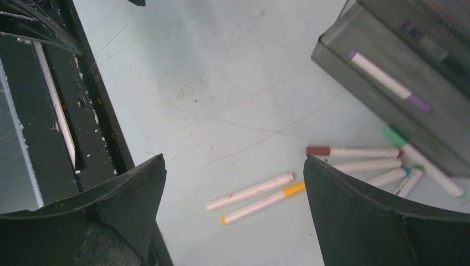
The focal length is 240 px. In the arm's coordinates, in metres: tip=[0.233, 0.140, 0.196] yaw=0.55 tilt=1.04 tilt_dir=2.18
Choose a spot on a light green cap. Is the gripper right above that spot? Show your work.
Light green cap: at (389, 133)
Where the gripper would land: (247, 164)
Offset right in the picture ~ 0.189 m
Offset up in the picture ~ 0.042 m
Picture right, in the arm's axes = (cos(yaw), sin(yaw)) = (cos(0.55), sin(0.55)) = (0.853, 0.523)
Picture up, in the arm's axes = (-sin(yaw), cos(yaw)) = (-0.523, 0.853)
Move = offset right * picture right + offset up * picture up = 0.189 * (0.853, 0.523) + 0.042 * (-0.523, 0.853) = (0.139, 0.135) m
Target = tip + move = (0.233, 0.140) + (0.139, 0.135) = (0.372, 0.275) m
Length of the move = sqrt(0.139**2 + 0.135**2) = 0.194 m
Lined up (within 0.02 m)? 0.194 >= 0.02, so no
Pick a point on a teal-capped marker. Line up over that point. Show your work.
Teal-capped marker: at (436, 174)
Where the gripper would land: (247, 164)
Offset right in the picture ~ 0.240 m
Offset up in the picture ~ -0.012 m
Picture right, in the arm's axes = (cos(yaw), sin(yaw)) = (cos(0.55), sin(0.55)) = (0.853, 0.523)
Picture up, in the arm's axes = (-sin(yaw), cos(yaw)) = (-0.523, 0.853)
Move = offset right * picture right + offset up * picture up = 0.240 * (0.853, 0.523) + (-0.012) * (-0.523, 0.853) = (0.211, 0.115) m
Target = tip + move = (0.233, 0.140) + (0.211, 0.115) = (0.444, 0.255) m
Length of the move = sqrt(0.211**2 + 0.115**2) = 0.240 m
Lined up before the move (within 0.02 m)? 0.240 >= 0.02, so no
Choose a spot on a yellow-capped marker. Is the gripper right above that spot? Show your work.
Yellow-capped marker: at (296, 188)
Where the gripper would land: (247, 164)
Offset right in the picture ~ 0.064 m
Offset up in the picture ~ -0.031 m
Picture right, in the arm's axes = (cos(yaw), sin(yaw)) = (cos(0.55), sin(0.55)) = (0.853, 0.523)
Picture up, in the arm's axes = (-sin(yaw), cos(yaw)) = (-0.523, 0.853)
Move = offset right * picture right + offset up * picture up = 0.064 * (0.853, 0.523) + (-0.031) * (-0.523, 0.853) = (0.071, 0.007) m
Target = tip + move = (0.233, 0.140) + (0.071, 0.007) = (0.304, 0.147) m
Length of the move = sqrt(0.071**2 + 0.007**2) = 0.071 m
Lined up (within 0.02 m)? 0.071 >= 0.02, so no
